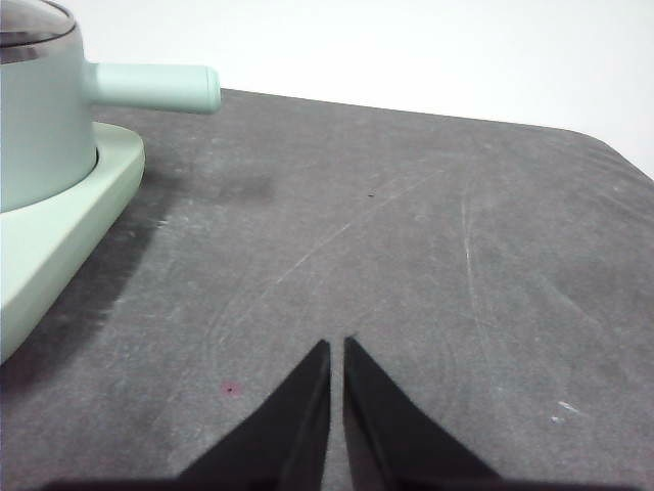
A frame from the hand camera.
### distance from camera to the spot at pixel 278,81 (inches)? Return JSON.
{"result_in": 26.8}

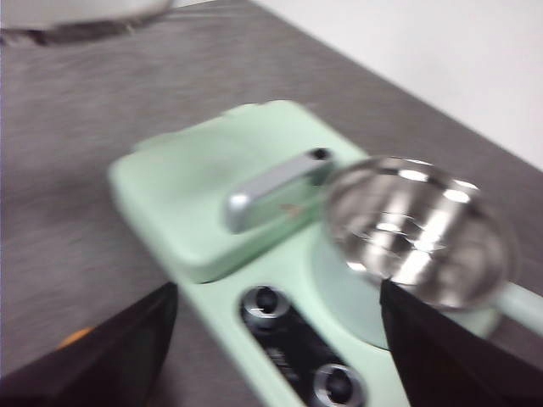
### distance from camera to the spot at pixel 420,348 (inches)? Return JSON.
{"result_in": 3.7}

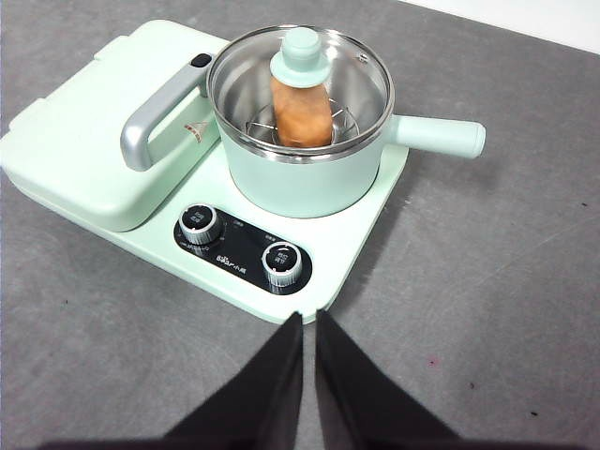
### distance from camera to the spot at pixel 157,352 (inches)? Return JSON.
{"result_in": 15.0}

